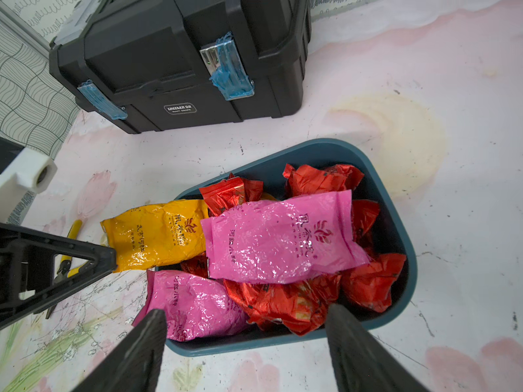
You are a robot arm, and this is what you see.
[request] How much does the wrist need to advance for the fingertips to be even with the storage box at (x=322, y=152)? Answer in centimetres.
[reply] Around 17.0 centimetres to go.
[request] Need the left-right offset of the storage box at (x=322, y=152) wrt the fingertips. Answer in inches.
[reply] Something like 3.3 inches right.
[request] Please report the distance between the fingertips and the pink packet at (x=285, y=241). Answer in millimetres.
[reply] It's 85 millimetres.
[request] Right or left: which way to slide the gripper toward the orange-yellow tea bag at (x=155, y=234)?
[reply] Left for the orange-yellow tea bag at (x=155, y=234).
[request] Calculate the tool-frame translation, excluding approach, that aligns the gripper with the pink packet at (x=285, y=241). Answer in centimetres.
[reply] To center the pink packet at (x=285, y=241) on the tool axis, the gripper moves 3.1 centimetres right and 2.1 centimetres down.
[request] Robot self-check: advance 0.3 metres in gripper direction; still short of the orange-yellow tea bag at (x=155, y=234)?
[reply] no
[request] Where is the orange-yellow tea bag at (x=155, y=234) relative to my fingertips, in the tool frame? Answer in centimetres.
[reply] It's 9.7 centimetres left, 5.7 centimetres down and 13.2 centimetres forward.
